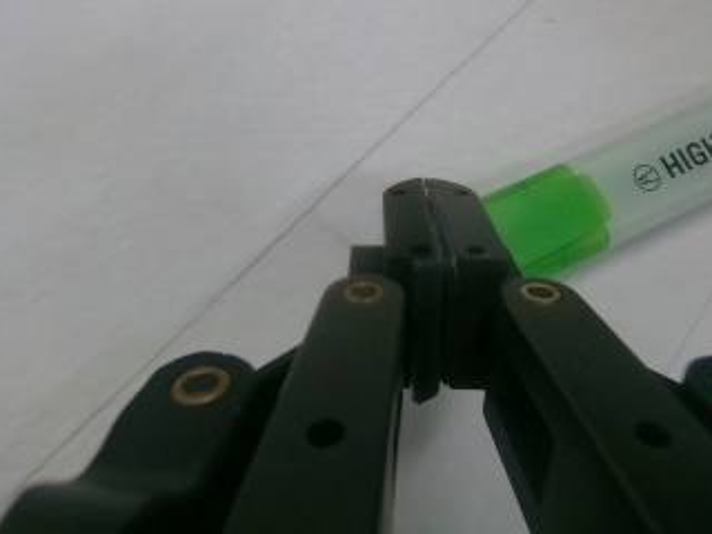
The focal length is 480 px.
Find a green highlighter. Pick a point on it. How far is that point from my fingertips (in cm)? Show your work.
Where the fingertips would meet: pixel (413, 246), depth ≈ 10.8 cm
Green highlighter: pixel (572, 210), depth ≈ 11.4 cm
Ahead = object depth − fingertip depth = 11.4 − 10.8 = 0.6 cm
Right of the fingertips ≈ 3.8 cm
Down from the fingertips ≈ -0.9 cm
Distance = √(ahead² + right² + down²) = √(0.6² + 3.8² + (-0.9)²) = 4.0 cm
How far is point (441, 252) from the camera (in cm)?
8.3
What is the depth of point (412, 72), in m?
0.132
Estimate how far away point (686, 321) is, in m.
0.124
